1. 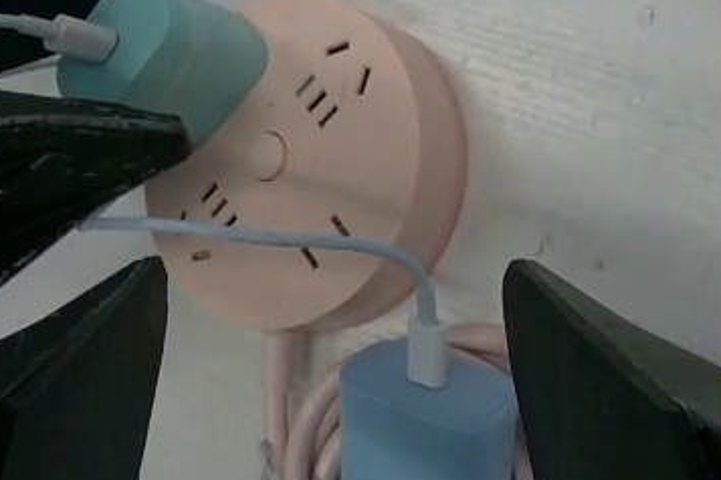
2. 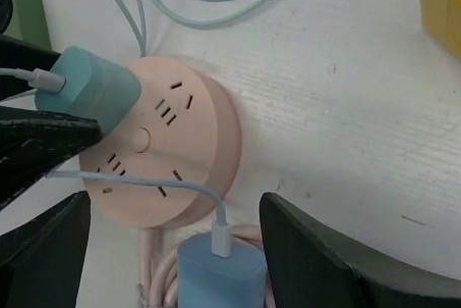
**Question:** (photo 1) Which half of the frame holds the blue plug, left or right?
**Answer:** Left

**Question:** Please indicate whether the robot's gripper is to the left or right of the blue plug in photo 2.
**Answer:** Right

